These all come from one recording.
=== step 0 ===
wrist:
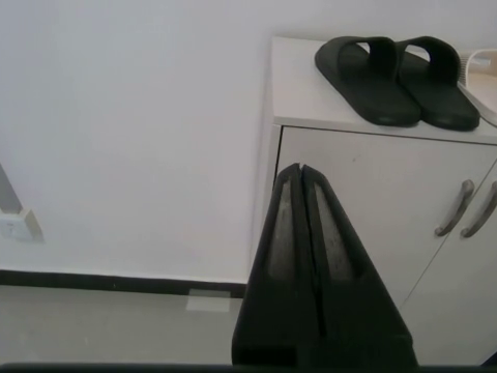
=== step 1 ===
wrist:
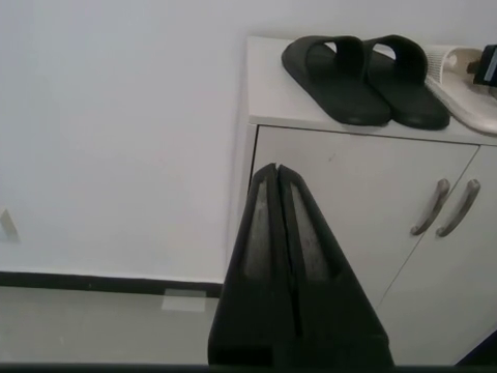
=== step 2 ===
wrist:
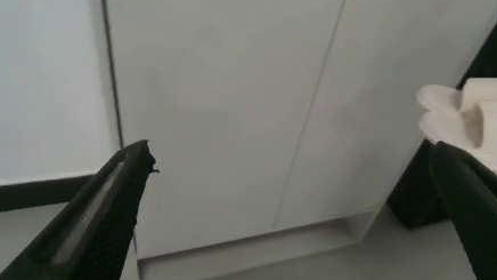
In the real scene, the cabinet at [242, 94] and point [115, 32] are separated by thirteen centimetres, point to point.
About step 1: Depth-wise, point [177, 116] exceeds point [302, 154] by twenty-five centimetres.
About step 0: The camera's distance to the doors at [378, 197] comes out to thirty-four centimetres.
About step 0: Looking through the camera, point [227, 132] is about fifty-eight centimetres away.
